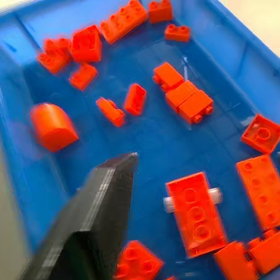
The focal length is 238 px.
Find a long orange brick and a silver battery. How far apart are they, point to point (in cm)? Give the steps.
Long orange brick: at (196, 212), depth ≈ 17.1 cm
Silver battery: at (214, 193), depth ≈ 18.0 cm
Gap across the image ≈ 1.9 cm
Depth gap = 18.0 - 17.1 = 0.9 cm
Distance = √(gap across the image² + depth gap²) = √(1.9² + 0.9²) = 2.1 cm
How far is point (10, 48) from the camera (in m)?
0.26
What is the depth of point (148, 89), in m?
0.24
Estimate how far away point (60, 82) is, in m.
0.26
